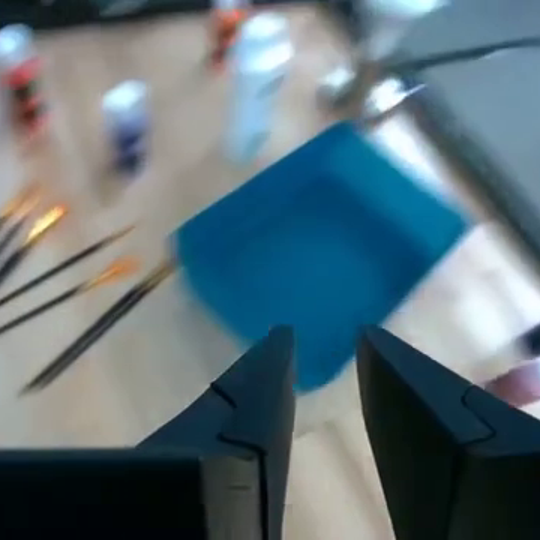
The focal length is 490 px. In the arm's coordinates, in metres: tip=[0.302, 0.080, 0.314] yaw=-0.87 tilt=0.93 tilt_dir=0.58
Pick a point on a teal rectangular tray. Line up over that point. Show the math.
Teal rectangular tray: at (315, 257)
Spot straight below the gripper: (241, 506)
Error right in the picture: about 0.066 m
Error up in the picture: about 0.241 m
Picture right, in the arm's axes = (cos(yaw), sin(yaw)) = (cos(-0.87), sin(-0.87)) = (0.645, -0.764)
Picture up, in the arm's axes = (-sin(yaw), cos(yaw)) = (0.764, 0.645)
Move = error right * picture right + error up * picture up = 0.066 * (0.645, -0.764) + 0.241 * (0.764, 0.645) = (0.227, 0.105) m
Target = tip + move = (0.302, 0.080) + (0.227, 0.105) = (0.529, 0.185) m
Length of the move = sqrt(0.227^2 + 0.105^2) = 0.250 m
Lined up before the move (within 0.02 m)? 0.250 >= 0.02, so no
